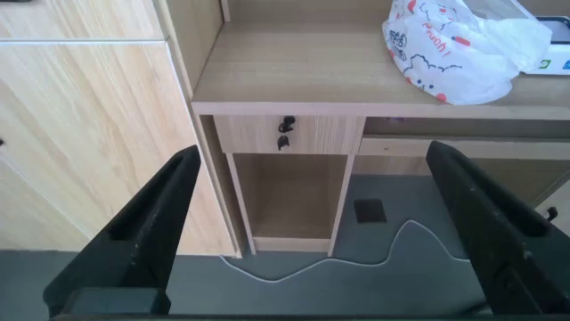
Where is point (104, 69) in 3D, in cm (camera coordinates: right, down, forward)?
(-29.7, -16.1, 47.9)

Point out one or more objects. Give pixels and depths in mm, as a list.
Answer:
- bag (454, 45): 483 mm

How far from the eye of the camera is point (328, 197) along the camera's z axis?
1.070m

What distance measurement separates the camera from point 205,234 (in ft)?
2.934

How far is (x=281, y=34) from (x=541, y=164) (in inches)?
29.55

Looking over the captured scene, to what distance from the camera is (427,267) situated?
1.050 m

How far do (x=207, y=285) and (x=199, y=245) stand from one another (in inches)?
6.90

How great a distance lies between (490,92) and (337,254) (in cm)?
75.4

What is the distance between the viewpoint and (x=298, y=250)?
3.529ft

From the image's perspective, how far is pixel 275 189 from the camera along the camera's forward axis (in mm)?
1108

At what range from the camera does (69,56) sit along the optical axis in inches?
18.28

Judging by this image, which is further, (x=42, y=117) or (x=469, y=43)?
(x=42, y=117)

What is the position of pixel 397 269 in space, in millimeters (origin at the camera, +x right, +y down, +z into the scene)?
(408, 367, 1046)

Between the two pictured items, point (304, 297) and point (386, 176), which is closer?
point (304, 297)

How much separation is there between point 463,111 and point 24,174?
3.214 ft

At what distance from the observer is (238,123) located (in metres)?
0.575

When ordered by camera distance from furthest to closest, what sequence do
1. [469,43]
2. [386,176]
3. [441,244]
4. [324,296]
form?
[386,176] → [441,244] → [324,296] → [469,43]

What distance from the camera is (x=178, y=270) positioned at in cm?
105.7
